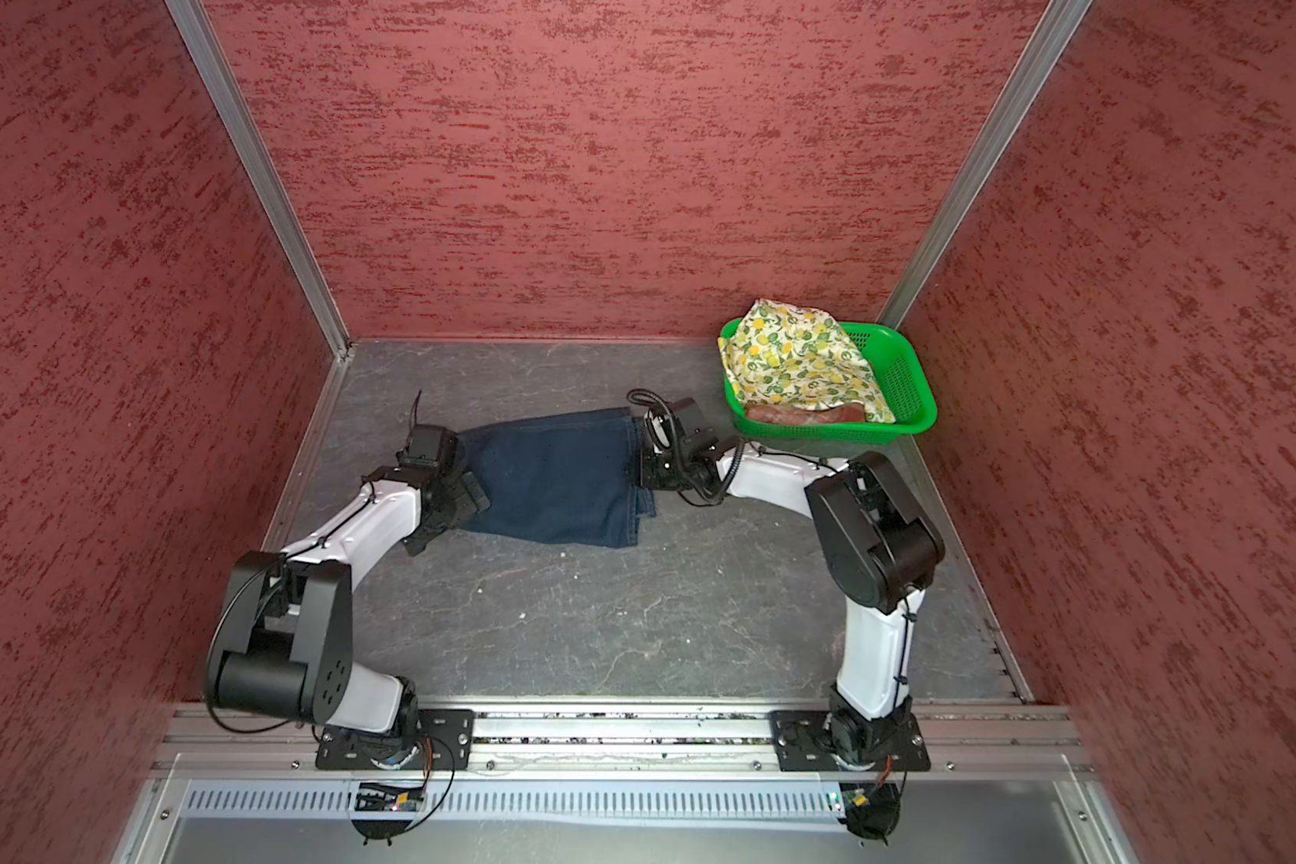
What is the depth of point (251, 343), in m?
0.946
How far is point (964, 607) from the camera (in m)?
0.883
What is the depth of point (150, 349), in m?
0.723
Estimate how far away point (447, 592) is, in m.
0.885
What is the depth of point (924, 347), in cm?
111.3
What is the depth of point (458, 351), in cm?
122.6
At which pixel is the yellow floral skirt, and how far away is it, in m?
(784, 356), 1.148 m
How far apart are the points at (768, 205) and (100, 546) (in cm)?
109.5
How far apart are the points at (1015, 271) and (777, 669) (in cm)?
72.1
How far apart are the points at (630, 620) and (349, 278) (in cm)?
85.2
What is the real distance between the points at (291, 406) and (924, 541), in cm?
105.0
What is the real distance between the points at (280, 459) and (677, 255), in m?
0.845
